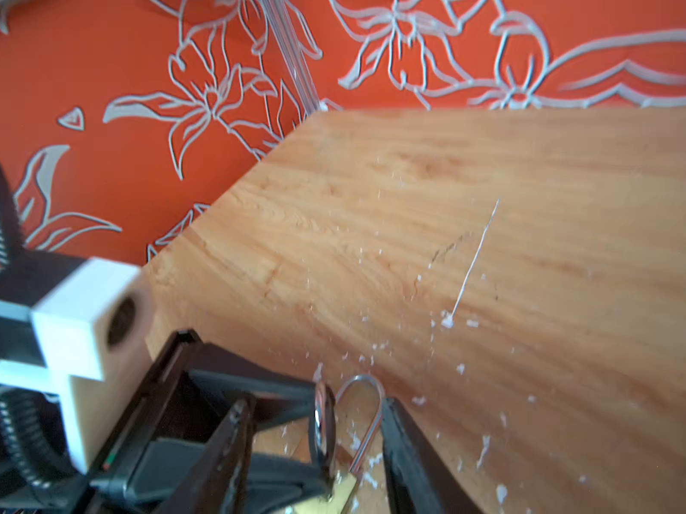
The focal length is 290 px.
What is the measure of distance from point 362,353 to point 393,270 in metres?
0.102

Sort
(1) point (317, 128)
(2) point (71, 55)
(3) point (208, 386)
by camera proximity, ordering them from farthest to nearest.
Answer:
(1) point (317, 128) > (2) point (71, 55) > (3) point (208, 386)

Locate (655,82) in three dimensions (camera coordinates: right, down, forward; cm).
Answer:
(38.3, -20.3, 38.9)

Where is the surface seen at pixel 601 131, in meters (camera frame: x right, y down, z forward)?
(0.315, -0.146, 0.382)

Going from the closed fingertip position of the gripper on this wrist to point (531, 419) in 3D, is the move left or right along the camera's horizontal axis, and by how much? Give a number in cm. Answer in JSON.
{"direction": "right", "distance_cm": 14.7}

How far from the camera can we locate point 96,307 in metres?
0.090

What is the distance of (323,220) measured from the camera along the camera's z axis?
46.2 cm

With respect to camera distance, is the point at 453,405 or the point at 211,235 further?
the point at 211,235

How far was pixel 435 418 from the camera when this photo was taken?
0.816ft

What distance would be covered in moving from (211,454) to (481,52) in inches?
23.48

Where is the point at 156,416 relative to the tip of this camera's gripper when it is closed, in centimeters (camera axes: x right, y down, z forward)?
(-8.0, 2.5, 3.9)

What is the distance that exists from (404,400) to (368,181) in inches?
12.80

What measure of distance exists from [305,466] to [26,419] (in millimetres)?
119

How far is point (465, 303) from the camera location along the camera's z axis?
0.986 ft

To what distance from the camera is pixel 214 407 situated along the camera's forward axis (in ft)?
0.556

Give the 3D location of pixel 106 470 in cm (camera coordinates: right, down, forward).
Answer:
(-10.3, 8.7, 12.0)

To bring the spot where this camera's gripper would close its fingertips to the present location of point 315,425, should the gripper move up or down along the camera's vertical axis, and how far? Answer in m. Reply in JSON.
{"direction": "down", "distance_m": 0.027}

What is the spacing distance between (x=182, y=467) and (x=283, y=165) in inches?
23.28

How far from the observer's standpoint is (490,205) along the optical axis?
1.205 feet

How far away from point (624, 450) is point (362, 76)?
0.675 m

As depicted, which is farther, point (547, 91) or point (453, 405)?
point (547, 91)

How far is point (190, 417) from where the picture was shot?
0.500 ft

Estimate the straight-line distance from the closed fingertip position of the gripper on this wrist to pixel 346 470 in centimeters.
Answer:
18.1

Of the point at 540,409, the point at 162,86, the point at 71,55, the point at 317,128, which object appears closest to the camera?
the point at 540,409

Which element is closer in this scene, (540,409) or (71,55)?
(540,409)

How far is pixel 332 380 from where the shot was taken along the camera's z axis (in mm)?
295

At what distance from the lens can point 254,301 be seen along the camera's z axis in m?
0.401
